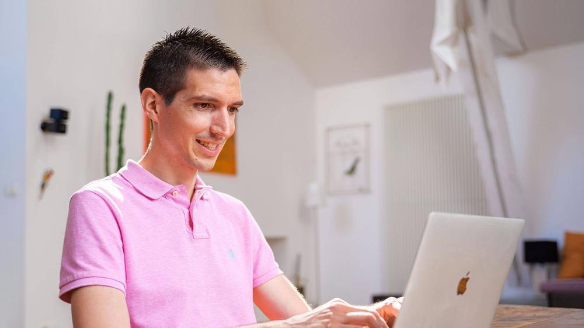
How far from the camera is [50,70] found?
504cm

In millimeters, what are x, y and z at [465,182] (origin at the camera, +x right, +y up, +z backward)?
(1956, -214, -7277)

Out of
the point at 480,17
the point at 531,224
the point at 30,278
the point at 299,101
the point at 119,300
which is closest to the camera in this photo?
the point at 119,300

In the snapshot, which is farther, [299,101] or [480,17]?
[299,101]

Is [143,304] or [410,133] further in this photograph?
[410,133]

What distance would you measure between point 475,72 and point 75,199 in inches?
208

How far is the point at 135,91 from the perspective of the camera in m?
5.88

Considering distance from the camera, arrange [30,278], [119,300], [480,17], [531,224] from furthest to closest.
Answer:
[531,224], [480,17], [30,278], [119,300]

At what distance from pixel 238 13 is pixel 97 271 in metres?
6.46

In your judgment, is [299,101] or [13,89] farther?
[299,101]

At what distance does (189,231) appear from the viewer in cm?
142

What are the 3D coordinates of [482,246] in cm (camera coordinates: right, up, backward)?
(34, -15, -116)

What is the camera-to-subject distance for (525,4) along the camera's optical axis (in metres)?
6.59

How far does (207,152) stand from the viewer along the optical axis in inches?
57.9

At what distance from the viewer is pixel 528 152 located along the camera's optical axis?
7035 mm

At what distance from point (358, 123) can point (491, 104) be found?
243 cm

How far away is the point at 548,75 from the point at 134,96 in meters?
4.34

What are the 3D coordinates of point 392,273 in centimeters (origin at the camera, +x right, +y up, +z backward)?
(121, -133, -781)

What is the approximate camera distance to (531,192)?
22.9 ft

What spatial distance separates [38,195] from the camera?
4859 mm

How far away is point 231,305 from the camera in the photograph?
1438mm

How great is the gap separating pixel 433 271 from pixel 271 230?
662 cm

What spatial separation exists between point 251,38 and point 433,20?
2086 mm
